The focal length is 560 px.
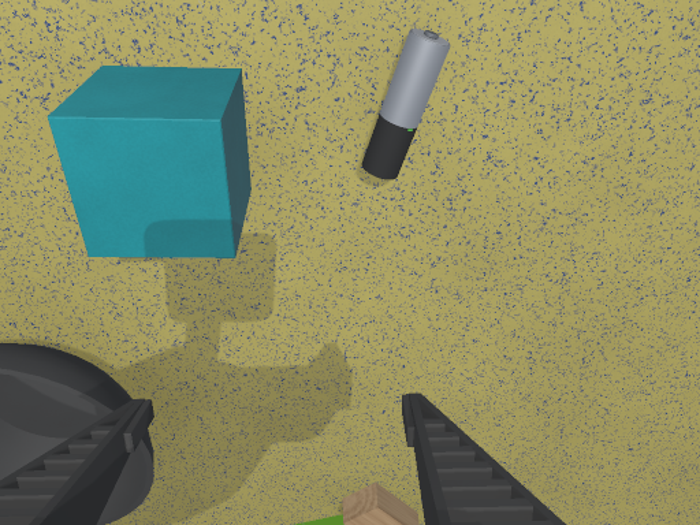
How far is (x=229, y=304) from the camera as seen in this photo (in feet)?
0.836

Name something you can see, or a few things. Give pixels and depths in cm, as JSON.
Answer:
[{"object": "bowl", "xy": [63, 414], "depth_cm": 28.9}, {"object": "block", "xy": [156, 160], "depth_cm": 16.2}, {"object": "battery", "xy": [405, 103], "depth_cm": 18.8}]

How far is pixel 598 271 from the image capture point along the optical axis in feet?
0.822

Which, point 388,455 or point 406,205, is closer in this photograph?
point 406,205

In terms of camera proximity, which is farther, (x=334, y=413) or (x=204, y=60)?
(x=334, y=413)

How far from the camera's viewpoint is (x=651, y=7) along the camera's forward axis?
0.612 feet

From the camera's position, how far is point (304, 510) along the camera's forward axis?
0.355 meters

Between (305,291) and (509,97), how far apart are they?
0.117 metres

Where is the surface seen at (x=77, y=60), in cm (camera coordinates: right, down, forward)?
(-9.2, -6.8, 19.1)

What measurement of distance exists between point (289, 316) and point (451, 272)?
0.252 feet

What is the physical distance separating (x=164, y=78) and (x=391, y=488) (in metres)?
0.269

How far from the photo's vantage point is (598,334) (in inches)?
10.75

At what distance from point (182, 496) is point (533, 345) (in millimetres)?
227

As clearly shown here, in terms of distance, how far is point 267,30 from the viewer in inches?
7.36

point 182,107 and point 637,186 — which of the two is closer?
point 182,107

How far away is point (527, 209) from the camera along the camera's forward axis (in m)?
0.231

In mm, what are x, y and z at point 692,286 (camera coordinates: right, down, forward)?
(156, 11, 257)

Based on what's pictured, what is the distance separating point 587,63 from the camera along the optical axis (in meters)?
0.197
